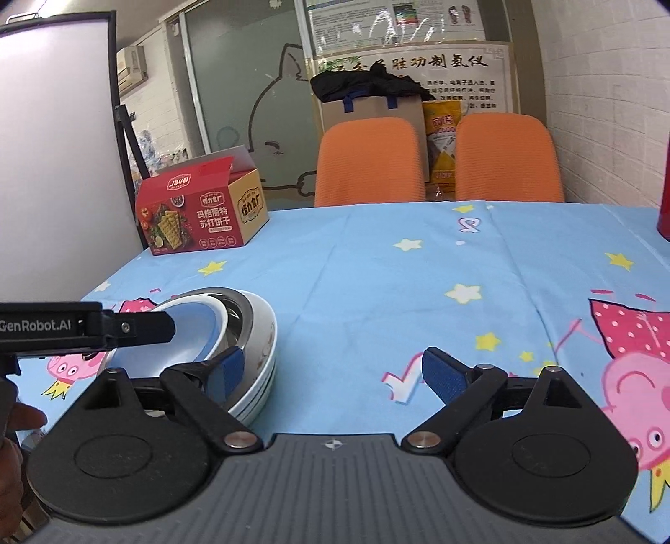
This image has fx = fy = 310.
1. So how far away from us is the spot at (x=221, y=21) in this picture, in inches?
Approximately 47.3 inches
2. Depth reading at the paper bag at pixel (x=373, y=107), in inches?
Approximately 43.6 inches
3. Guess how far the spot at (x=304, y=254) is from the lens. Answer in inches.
Approximately 17.5 inches
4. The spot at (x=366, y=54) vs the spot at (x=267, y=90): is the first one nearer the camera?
Yes
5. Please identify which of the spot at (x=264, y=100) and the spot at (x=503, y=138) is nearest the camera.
The spot at (x=503, y=138)
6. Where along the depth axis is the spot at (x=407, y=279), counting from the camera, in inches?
Approximately 13.6 inches
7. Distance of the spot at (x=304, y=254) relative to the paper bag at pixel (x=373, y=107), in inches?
Approximately 36.8 inches
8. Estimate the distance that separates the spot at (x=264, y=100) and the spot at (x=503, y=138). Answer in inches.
Approximately 46.3 inches
